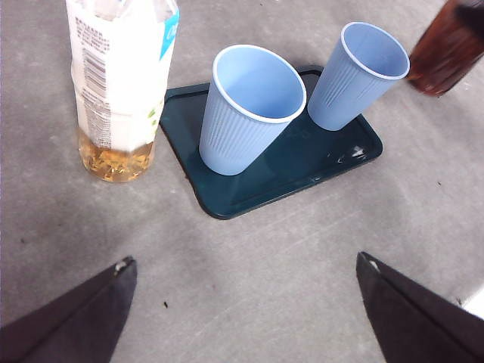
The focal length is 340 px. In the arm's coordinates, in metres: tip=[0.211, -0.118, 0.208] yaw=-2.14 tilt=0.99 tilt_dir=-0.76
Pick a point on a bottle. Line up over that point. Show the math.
Bottle: pixel (122, 38)
Spot straight below the gripper: (182, 351)
Gap right in the image ≈ -0.068 m
Gap up in the image ≈ 0.127 m
Image right, in the arm's axes = (cos(yaw), sin(yaw)) = (cos(-2.14), sin(-2.14)) = (-0.539, -0.842)
Image up, in the arm's axes = (-sin(yaw), cos(yaw)) = (0.842, -0.539)
Move = gap right · image right + gap up · image up = -0.068 · (-0.539, -0.842) + 0.127 · (0.842, -0.539) = (0.144, -0.011) m
Target = tip + move = (0.211, -0.118) + (0.144, -0.011) = (0.355, -0.129) m
Length of the move = √(0.144² + (-0.011)²) = 0.144 m
Already lined up (within 0.02 m)? 0.144 ≥ 0.02, so no
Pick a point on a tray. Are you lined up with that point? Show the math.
Tray: pixel (308, 154)
Spot straight below the gripper: (182, 351)
Gap right in the image ≈ 0.128 m
Gap up in the image ≈ 0.222 m
Image right, in the arm's axes = (cos(yaw), sin(yaw)) = (cos(-2.14), sin(-2.14)) = (-0.539, -0.842)
Image up, in the arm's axes = (-sin(yaw), cos(yaw)) = (0.842, -0.539)
Move = gap right · image right + gap up · image up = 0.128 · (-0.539, -0.842) + 0.222 · (0.842, -0.539) = (0.118, -0.227) m
Target = tip + move = (0.211, -0.118) + (0.118, -0.227) = (0.329, -0.345) m
Length of the move = √(0.118² + (-0.227)²) = 0.256 m
Lined up (within 0.02 m)? 0.256 ≥ 0.02, so no
